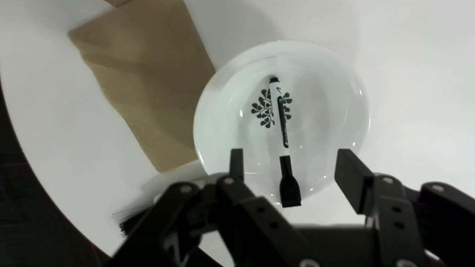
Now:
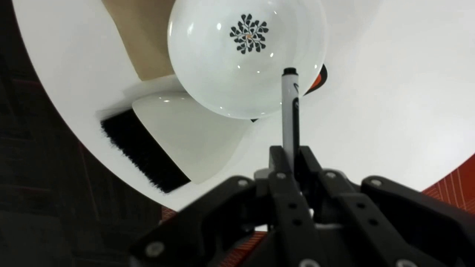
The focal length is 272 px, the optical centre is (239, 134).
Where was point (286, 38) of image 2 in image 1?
[313, 105]
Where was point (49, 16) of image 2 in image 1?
[52, 128]
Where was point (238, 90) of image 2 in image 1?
[271, 168]
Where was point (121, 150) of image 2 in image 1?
hidden
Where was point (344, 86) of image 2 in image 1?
[377, 136]
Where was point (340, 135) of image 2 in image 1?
hidden
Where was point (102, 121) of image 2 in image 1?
[121, 224]
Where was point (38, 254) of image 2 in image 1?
out of view
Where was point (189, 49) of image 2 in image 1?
[218, 143]
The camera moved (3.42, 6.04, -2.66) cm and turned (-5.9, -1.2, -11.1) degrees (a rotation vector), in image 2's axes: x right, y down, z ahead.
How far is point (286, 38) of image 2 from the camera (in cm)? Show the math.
Same point in image 1: (313, 105)
Lens distortion: small
Without the rotation = (313, 105) rotated by (5.9, 1.2, 11.1) degrees = (327, 92)
Shift in y = 92 - 38 = 54 px
Pixels from centre = 92 - 134 = -42 px
Depth = (focal length * move down - pixels from centre * move ahead) / shift = (272 * 6.04 - (-42) * (-2.66)) / 54 = (1642.88 - 111.72) / 54 = 1531.16 / 54 = 28.4 cm
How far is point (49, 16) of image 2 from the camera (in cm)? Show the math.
Same point in image 1: (52, 128)
Lens distortion: small
Without the rotation = (52, 128) rotated by (5.9, 1.2, 11.1) degrees = (65, 65)
Shift in y = 65 - 16 = 49 px
Pixels from centre = 65 - 134 = -69 px
Depth = (focal length * move down - pixels from centre * move ahead) / shift = (272 * 6.04 - (-69) * (-2.66)) / 49 = (1642.88 - 183.54) / 49 = 1459.34 / 49 = 29.8 cm
